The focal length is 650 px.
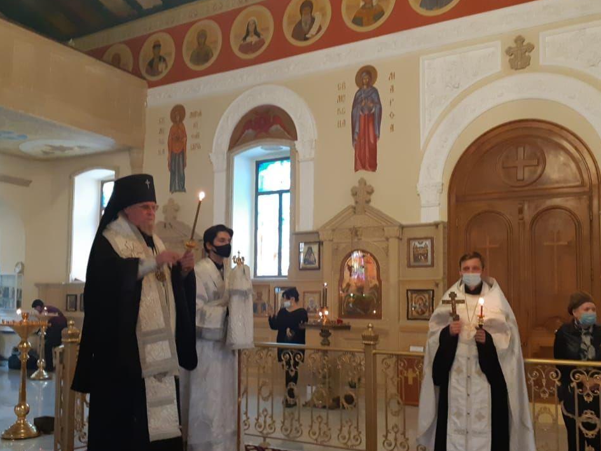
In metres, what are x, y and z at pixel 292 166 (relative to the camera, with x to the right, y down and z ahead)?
(-0.14, -1.00, 11.25)

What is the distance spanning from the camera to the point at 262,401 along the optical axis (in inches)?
366

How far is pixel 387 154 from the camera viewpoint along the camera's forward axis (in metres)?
10.3

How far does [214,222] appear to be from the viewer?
39.1 feet

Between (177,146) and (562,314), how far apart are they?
7.45m

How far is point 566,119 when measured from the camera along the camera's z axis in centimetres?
915

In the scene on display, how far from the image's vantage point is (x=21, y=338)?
683 centimetres

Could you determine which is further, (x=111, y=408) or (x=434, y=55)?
(x=434, y=55)

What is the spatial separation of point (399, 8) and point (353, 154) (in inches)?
94.6

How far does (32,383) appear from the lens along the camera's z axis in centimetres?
1114

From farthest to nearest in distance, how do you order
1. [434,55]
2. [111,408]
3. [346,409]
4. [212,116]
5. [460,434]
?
1. [212,116]
2. [434,55]
3. [346,409]
4. [460,434]
5. [111,408]

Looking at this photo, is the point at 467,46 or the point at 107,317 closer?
the point at 107,317

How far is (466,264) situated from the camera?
17.4 feet

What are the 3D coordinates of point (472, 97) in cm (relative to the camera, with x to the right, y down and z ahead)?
(252, -188, 976)

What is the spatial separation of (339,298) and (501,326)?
532cm

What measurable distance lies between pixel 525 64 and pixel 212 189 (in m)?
5.73

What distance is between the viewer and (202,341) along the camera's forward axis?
5.05 meters

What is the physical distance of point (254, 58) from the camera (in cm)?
1190

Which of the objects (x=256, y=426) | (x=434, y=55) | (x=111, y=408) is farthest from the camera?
(x=434, y=55)

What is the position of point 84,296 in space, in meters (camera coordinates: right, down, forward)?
(-1.22, 0.40, 3.66)

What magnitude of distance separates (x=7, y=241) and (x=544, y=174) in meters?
11.6

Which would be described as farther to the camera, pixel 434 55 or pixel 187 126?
pixel 187 126

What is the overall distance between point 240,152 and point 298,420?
21.5ft
